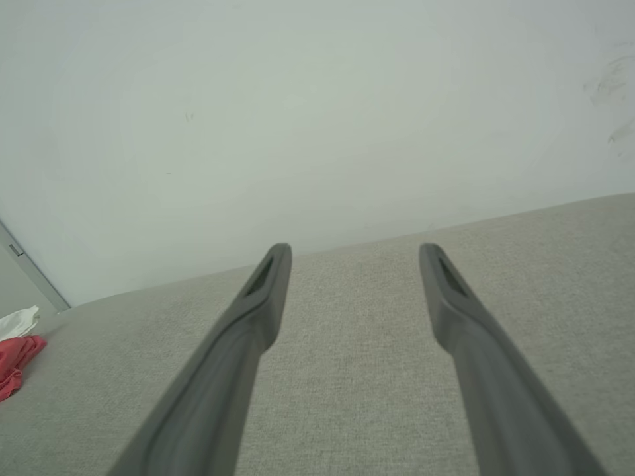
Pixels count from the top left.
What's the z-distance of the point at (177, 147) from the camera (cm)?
approximately 69.6 cm

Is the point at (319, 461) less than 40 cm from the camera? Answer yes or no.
yes

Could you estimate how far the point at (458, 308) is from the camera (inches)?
approximately 3.0 in

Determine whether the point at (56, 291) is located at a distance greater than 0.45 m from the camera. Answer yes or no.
yes

